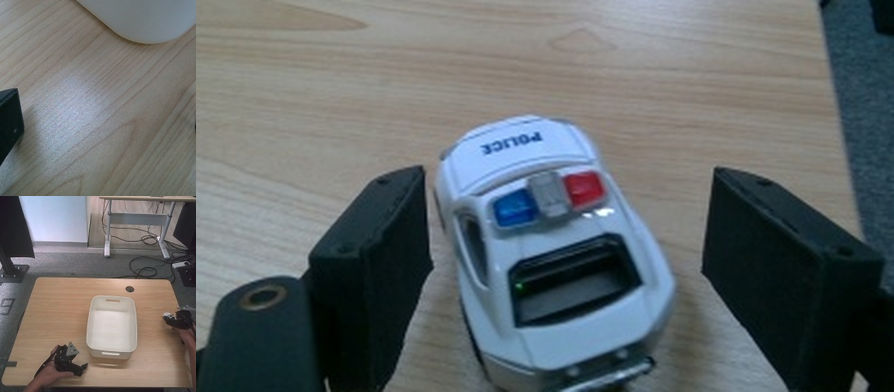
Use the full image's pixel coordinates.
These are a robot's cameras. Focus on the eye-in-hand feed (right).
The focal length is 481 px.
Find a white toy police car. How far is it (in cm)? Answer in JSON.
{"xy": [555, 249], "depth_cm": 8.5}
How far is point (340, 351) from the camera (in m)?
0.070
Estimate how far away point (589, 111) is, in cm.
14.3
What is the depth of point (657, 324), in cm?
8.5
